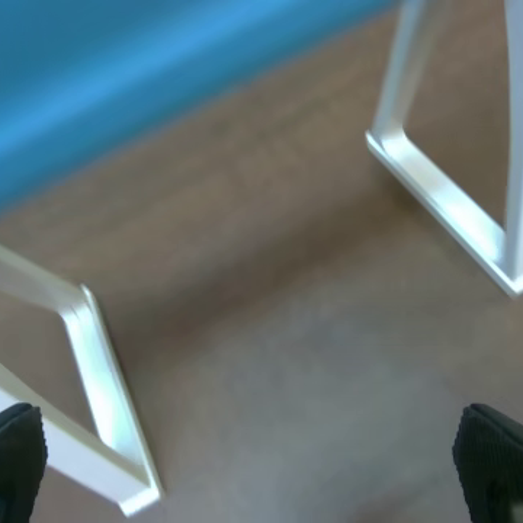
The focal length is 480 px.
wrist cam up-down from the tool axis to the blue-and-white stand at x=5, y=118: Up by 47 millimeters
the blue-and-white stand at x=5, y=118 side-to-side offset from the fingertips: Left by 76 millimeters
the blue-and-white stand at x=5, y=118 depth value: 145 millimeters
